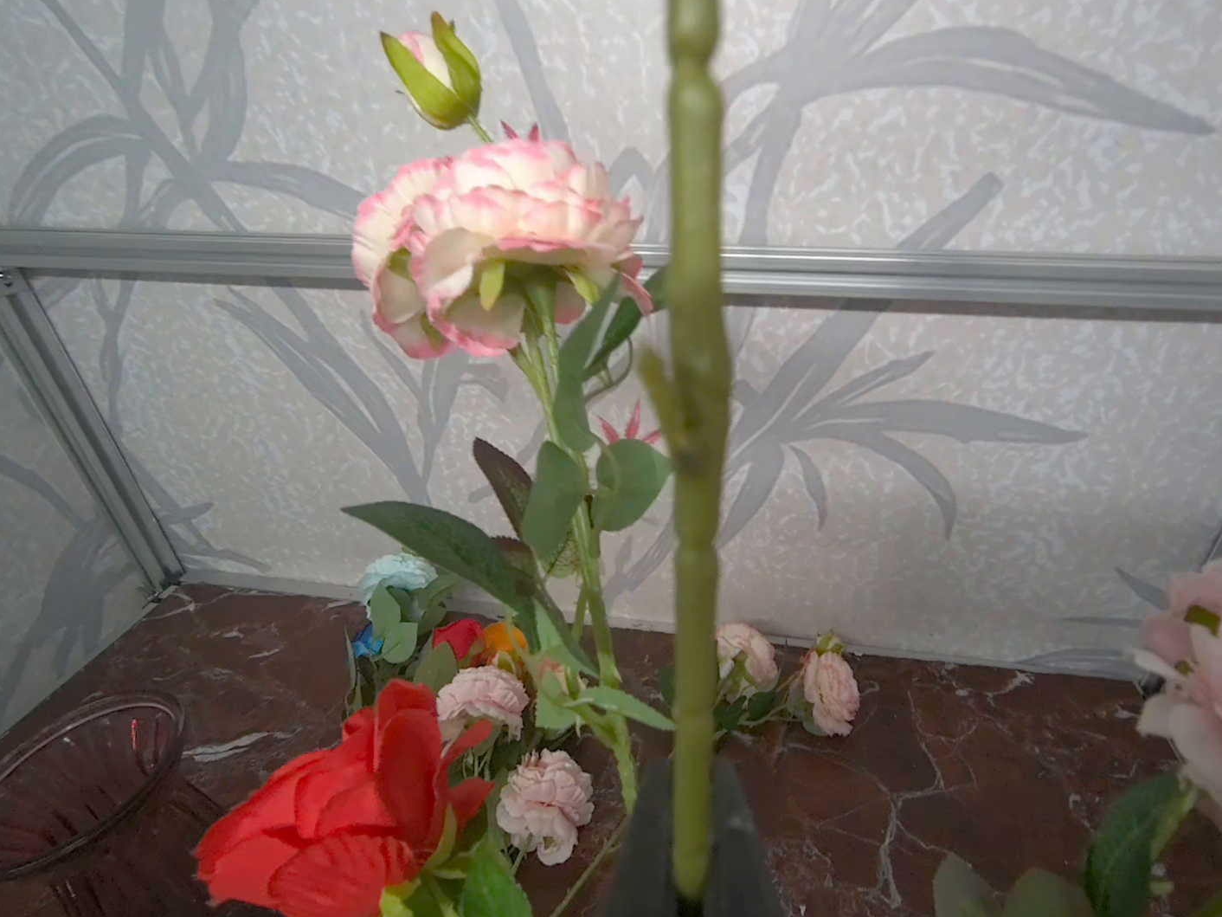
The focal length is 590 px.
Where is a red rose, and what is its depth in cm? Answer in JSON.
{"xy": [336, 830], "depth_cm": 17.3}
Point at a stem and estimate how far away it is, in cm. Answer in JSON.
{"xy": [590, 863], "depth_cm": 46.8}
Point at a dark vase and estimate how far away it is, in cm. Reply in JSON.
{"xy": [65, 787], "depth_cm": 33.2}
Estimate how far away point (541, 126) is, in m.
0.47
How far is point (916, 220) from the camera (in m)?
0.46
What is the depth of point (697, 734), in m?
0.06
